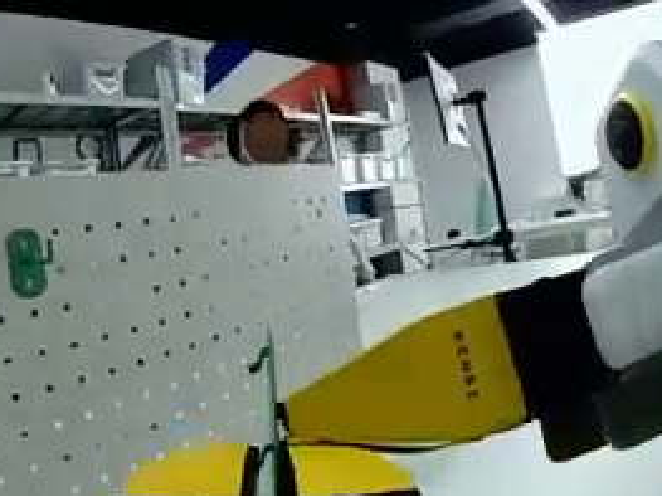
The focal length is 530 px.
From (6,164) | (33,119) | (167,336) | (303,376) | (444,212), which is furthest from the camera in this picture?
(444,212)

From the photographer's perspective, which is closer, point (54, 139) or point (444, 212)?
point (54, 139)

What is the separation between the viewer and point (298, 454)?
106 millimetres

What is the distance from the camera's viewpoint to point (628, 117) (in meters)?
0.152

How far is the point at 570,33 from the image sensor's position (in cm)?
519.9

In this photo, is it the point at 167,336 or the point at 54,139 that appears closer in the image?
the point at 167,336

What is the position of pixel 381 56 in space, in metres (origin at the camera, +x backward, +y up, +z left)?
(-5.431, 2.020, -0.573)

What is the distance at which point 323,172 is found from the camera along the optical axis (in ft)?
1.901

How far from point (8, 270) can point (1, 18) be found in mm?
3111

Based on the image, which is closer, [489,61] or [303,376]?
[303,376]

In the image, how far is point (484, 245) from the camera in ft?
7.389

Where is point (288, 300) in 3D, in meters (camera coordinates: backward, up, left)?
(-0.512, -0.051, 0.041)

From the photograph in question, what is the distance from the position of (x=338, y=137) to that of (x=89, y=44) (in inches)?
88.82

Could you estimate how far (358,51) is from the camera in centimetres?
516.3

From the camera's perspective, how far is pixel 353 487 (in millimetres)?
91

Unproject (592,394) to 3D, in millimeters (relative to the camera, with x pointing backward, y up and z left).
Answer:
(-98, -31, -54)

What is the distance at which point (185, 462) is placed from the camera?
0.099 m

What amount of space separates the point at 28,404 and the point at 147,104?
2688 millimetres

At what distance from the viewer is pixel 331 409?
0.368 feet

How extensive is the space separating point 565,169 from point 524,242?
2148 millimetres

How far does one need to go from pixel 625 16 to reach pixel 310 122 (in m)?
3.896

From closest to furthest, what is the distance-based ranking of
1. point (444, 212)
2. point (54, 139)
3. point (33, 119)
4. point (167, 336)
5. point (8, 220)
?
point (8, 220)
point (167, 336)
point (33, 119)
point (54, 139)
point (444, 212)

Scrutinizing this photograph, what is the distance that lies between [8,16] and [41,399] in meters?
3.189
